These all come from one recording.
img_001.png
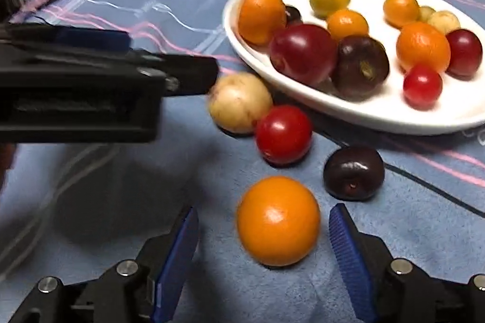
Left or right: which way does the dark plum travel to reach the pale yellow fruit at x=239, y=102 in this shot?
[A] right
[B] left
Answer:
B
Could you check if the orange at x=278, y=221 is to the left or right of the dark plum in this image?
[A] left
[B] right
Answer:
A
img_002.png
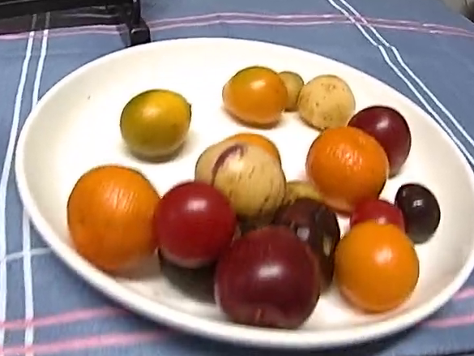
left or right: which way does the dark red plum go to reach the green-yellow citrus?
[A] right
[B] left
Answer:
B
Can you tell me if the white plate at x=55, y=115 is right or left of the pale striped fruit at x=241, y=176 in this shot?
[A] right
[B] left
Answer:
B
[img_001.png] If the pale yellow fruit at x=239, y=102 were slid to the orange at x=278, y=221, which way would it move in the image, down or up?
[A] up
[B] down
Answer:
B
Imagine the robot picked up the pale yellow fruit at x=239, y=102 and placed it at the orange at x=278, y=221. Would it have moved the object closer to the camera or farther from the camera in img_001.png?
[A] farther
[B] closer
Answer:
B
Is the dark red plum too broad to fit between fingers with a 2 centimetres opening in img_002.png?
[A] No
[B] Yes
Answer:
B
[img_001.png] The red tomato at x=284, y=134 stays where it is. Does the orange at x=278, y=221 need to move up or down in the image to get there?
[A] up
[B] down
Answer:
A
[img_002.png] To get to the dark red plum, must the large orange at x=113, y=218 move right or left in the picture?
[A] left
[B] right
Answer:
B
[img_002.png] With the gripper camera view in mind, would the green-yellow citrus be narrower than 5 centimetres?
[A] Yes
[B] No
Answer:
A
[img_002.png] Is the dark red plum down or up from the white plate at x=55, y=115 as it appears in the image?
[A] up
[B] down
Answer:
B
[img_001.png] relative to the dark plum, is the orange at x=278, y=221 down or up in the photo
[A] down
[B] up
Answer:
A
